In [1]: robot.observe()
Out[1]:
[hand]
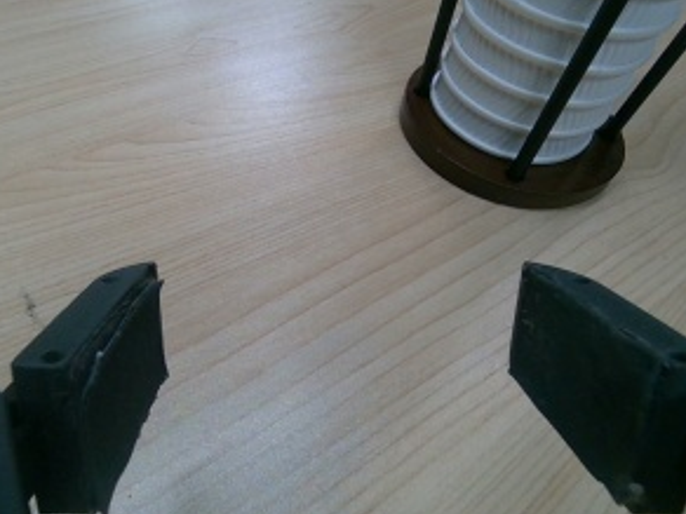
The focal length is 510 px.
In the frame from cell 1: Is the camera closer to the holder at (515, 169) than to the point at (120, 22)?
yes

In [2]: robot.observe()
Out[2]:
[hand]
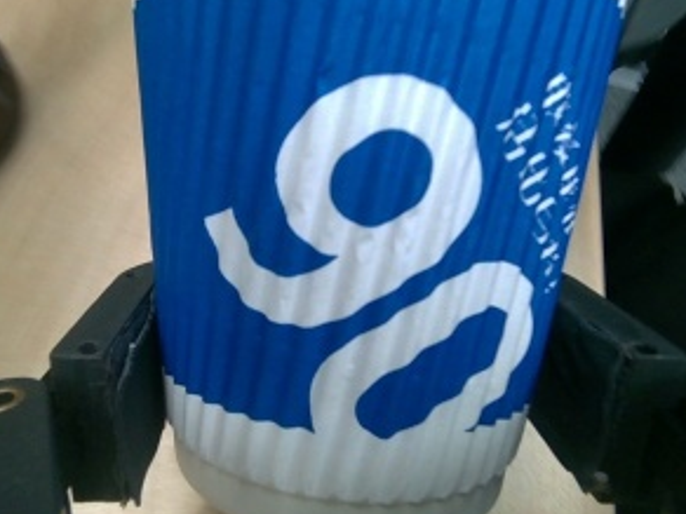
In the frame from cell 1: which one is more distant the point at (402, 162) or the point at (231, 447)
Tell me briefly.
My answer is the point at (402, 162).

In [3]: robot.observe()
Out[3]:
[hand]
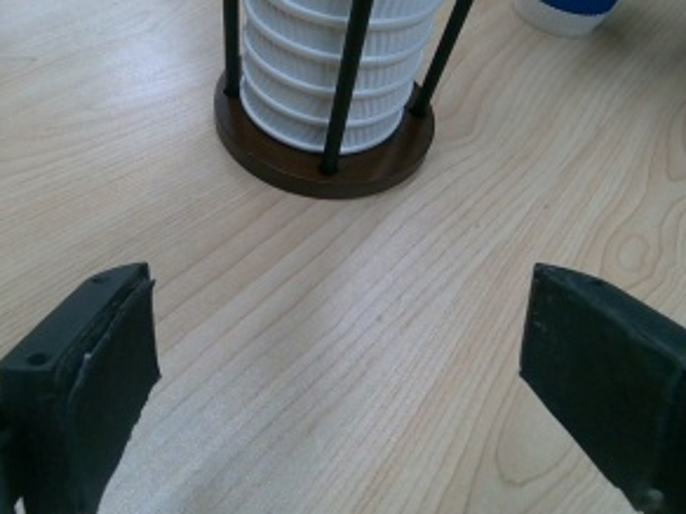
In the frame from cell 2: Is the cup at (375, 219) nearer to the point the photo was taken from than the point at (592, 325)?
yes

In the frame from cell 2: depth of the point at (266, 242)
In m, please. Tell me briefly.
Maybe 0.057m.

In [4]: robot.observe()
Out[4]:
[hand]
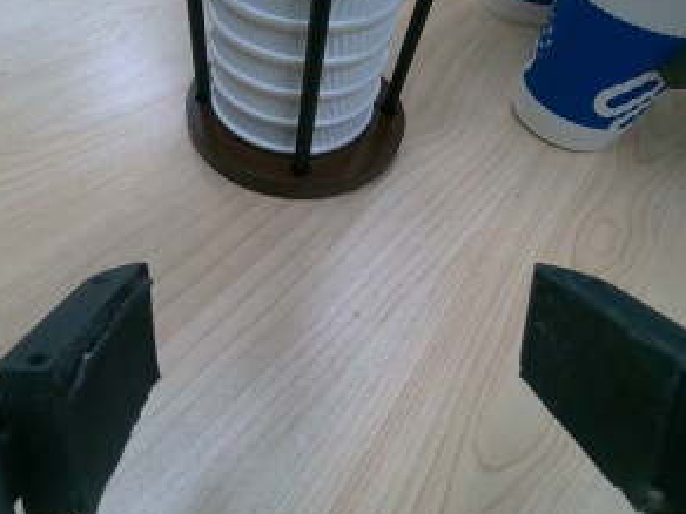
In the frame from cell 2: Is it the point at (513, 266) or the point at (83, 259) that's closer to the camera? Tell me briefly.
I'd say the point at (513, 266).

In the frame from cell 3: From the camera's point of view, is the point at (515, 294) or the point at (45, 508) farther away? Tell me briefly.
The point at (515, 294) is farther.

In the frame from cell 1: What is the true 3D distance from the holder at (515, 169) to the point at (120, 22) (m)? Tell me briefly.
Around 0.224m, point to point.

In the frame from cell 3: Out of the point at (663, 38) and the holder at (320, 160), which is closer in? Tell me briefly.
The holder at (320, 160) is closest.

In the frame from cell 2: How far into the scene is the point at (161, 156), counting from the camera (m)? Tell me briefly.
Close to 0.061m.

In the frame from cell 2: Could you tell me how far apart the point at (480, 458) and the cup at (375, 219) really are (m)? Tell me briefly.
roughly 0.038m

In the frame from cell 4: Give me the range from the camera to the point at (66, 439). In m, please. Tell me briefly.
Roughly 0.062m from the viewpoint.

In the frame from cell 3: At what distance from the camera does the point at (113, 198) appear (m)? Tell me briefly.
Depth: 0.205m.

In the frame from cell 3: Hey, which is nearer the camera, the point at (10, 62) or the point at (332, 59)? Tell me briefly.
It's the point at (332, 59).

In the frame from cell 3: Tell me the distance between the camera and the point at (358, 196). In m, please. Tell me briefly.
Maybe 0.230m.

